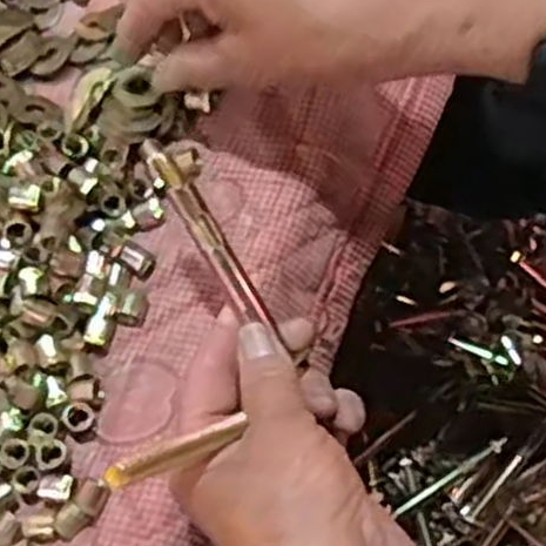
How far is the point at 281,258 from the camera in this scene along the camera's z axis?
0.423 meters

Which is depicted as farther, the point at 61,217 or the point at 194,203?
the point at 61,217

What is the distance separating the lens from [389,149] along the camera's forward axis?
46.6 centimetres

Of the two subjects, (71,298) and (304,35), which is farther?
(71,298)

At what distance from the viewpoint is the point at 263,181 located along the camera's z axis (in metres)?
0.433

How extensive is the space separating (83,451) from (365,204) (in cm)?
18.4

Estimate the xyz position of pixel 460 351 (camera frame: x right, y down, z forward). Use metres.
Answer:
(0.159, 0.066, 0.741)

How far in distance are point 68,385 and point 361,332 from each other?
358mm

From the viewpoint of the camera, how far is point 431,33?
35.0 cm

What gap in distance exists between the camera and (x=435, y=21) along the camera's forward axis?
0.348 m

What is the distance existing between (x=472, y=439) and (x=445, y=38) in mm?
376

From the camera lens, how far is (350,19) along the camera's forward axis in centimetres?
35.6

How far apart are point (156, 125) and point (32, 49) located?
0.092 meters

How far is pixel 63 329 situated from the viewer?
1.315 feet

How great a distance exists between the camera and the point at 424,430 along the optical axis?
0.658m

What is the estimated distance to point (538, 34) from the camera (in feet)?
1.137

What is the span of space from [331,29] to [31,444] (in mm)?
212

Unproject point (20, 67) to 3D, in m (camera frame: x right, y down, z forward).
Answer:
(-0.130, -0.107, 0.486)

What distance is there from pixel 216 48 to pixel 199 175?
2.74 inches

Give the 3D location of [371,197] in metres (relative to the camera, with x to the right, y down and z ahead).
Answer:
(0.052, -0.039, 0.462)
